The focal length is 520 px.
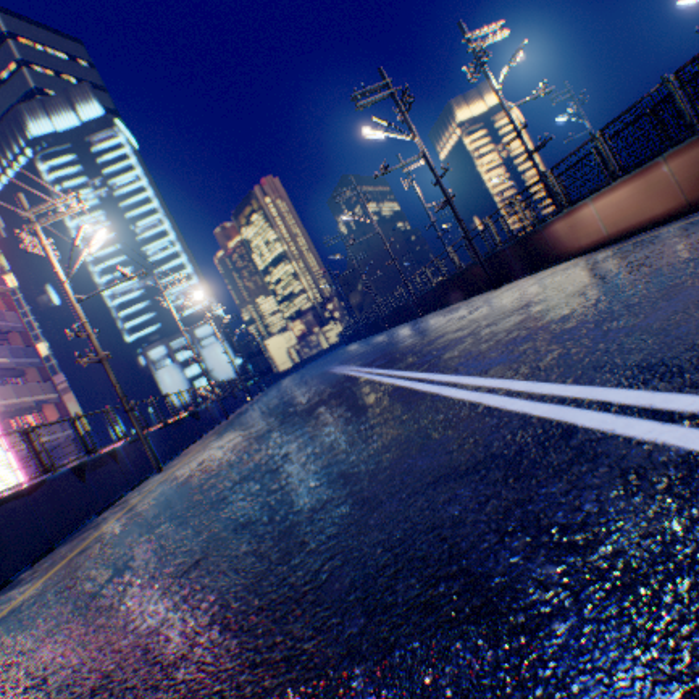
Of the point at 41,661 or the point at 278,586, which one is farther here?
the point at 41,661

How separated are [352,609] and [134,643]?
5.83ft

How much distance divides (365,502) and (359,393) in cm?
629

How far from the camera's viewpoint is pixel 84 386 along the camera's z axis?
81742mm

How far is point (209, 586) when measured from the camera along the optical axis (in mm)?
3606

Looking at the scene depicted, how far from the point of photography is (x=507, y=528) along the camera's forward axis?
7.11ft

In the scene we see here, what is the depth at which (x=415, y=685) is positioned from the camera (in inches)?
64.1

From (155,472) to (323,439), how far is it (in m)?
13.3

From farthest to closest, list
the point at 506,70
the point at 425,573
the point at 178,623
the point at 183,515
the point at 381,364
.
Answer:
the point at 506,70 > the point at 381,364 > the point at 183,515 > the point at 178,623 > the point at 425,573

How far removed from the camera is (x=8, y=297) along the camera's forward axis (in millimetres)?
44461

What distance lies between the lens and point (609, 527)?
5.87ft

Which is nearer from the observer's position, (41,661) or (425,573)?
(425,573)

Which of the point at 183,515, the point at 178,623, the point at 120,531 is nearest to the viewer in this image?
the point at 178,623

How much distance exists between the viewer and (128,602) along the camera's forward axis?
4305 millimetres

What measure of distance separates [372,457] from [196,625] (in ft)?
6.18

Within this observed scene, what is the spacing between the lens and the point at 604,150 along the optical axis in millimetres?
11394

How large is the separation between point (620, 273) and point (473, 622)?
6697 mm

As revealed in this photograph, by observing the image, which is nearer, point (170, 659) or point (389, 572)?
point (389, 572)

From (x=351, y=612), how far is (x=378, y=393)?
20.1 ft

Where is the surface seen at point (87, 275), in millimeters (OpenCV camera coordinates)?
(-39183, -11705, 82052)

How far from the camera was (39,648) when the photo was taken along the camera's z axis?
175 inches

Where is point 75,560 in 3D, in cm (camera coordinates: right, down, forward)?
(-381, 293, 806)

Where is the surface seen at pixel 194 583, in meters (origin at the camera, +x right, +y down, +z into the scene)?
(-1.03, 1.58, 3.85)
